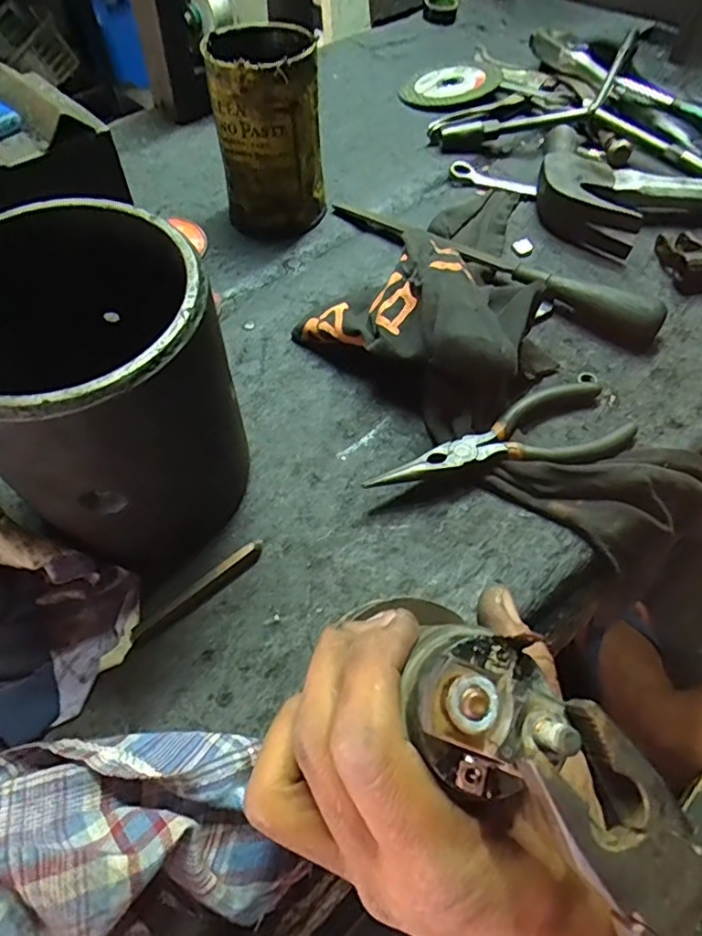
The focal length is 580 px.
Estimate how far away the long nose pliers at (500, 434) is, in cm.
31.5
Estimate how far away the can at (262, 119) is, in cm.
41.1
